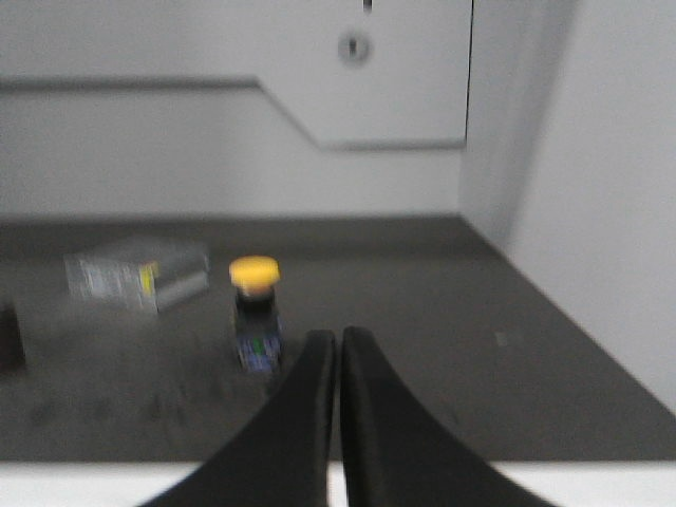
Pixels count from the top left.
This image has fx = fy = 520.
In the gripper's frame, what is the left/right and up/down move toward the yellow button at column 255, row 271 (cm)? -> left: 6.1 centimeters and down: 10.2 centimeters
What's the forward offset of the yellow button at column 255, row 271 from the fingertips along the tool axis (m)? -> roughly 0.272 meters
